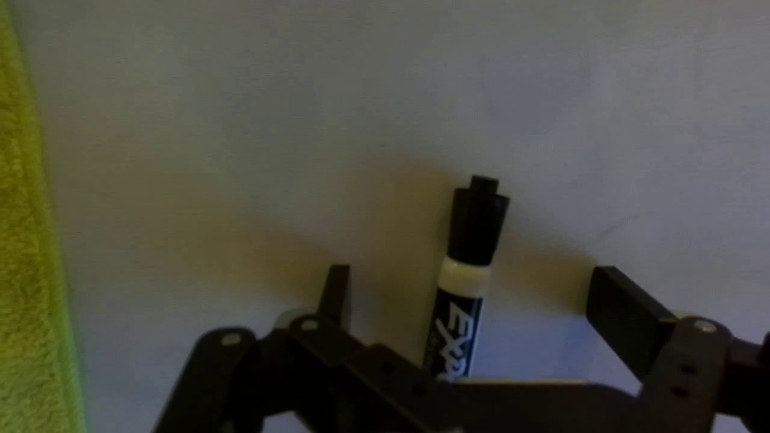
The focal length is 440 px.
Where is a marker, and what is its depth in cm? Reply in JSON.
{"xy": [479, 206], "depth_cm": 14.1}
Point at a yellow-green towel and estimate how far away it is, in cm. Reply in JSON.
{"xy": [41, 408], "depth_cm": 17.2}
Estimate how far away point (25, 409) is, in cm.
17.2
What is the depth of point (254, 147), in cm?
15.3
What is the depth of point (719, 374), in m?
0.090
